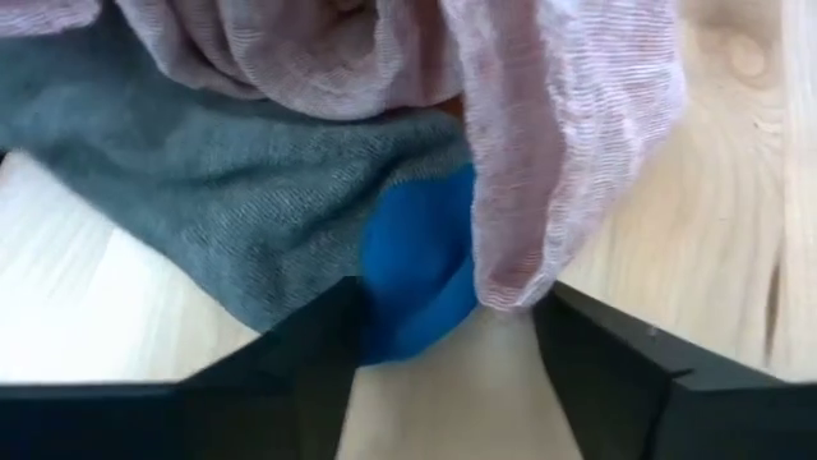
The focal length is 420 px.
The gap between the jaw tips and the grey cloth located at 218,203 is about 6.4 centimeters.
